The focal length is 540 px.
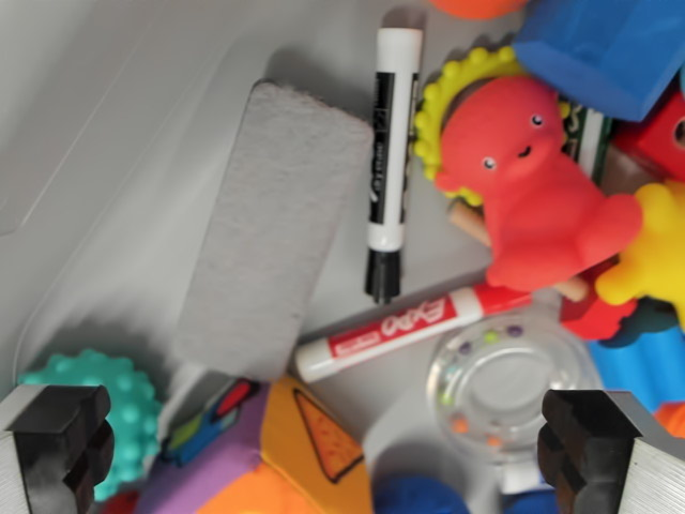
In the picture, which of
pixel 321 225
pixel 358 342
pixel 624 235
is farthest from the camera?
pixel 358 342

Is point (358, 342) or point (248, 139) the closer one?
point (248, 139)

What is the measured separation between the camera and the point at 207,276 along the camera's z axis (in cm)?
23.5

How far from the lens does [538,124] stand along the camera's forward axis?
21.0 cm

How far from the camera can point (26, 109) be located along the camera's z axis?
0.139 metres

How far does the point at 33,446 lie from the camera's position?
9.0cm

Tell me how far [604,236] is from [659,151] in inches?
2.00

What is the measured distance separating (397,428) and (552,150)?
0.553ft

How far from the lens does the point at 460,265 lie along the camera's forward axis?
0.268m

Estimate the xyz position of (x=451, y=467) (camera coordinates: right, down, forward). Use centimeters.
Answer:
(5.7, 11.8, 30.7)

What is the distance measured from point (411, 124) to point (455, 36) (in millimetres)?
41

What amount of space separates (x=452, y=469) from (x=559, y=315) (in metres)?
0.108

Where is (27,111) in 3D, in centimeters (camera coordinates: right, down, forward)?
(-8.3, -3.8, 14.0)

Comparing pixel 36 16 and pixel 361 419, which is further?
pixel 361 419

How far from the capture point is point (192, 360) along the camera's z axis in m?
0.246

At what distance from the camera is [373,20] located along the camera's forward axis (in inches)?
8.99

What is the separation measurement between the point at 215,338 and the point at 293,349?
4.6 centimetres

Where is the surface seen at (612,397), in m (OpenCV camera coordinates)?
(0.051, 0.027, 0.105)

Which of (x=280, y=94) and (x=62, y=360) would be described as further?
(x=62, y=360)

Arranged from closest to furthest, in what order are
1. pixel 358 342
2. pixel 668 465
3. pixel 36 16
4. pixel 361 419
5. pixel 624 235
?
1. pixel 668 465
2. pixel 36 16
3. pixel 624 235
4. pixel 358 342
5. pixel 361 419

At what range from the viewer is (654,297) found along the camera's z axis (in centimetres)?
23.9

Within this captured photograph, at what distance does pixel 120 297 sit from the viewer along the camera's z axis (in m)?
0.266

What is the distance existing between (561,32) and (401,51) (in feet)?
0.212
